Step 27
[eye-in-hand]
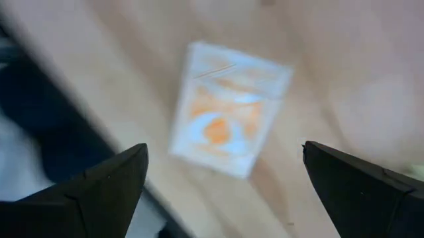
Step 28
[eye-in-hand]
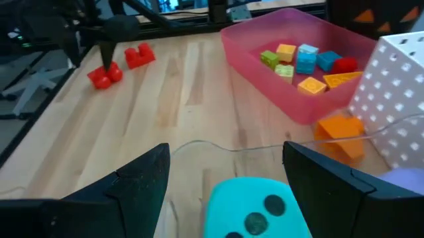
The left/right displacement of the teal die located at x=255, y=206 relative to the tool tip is 1 in to the right.
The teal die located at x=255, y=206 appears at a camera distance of 7 in.
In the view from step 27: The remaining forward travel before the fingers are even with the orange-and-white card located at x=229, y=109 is 2 in.
